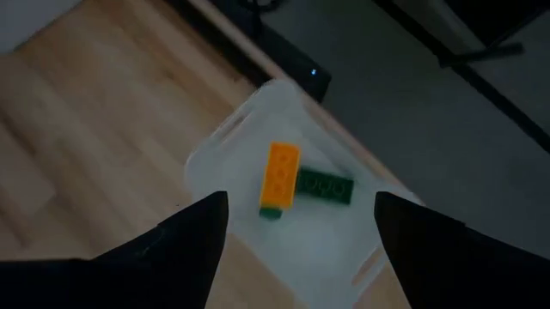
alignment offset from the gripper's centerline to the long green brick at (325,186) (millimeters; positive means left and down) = [-42, 88]
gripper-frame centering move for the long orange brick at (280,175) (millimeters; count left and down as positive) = [9, 62]
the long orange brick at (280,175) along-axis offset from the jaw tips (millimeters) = 160
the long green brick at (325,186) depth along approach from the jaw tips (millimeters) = 187
